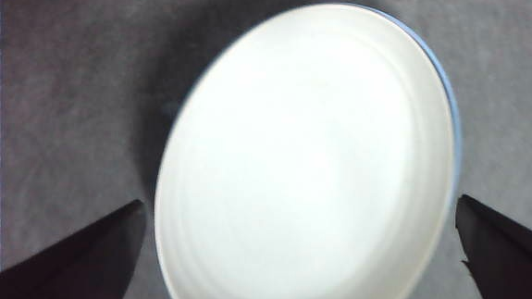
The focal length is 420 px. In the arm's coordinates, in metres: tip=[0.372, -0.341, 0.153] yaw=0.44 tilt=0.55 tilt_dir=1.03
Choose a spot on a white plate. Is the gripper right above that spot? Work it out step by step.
White plate: at (309, 168)
Spot straight below the gripper: (209, 154)
Offset right in the picture ≈ 0.064 m
Offset up in the picture ≈ -0.015 m
Picture right, in the arm's axes = (cos(yaw), sin(yaw)) = (cos(0.44), sin(0.44)) = (0.905, 0.426)
Picture up, in the arm's axes = (-sin(yaw), cos(yaw)) = (-0.426, 0.905)
Move = offset right × picture right + offset up × picture up = 0.064 × (0.905, 0.426) + (-0.015) × (-0.426, 0.905) = (0.064, 0.014) m
New position = tip + move = (0.372, -0.341) + (0.064, 0.014) = (0.436, -0.327) m
Distance to move = √(0.064² + 0.014²) = 0.066 m
Lined up (within 0.02 m)? 0.066 ≥ 0.02, so no
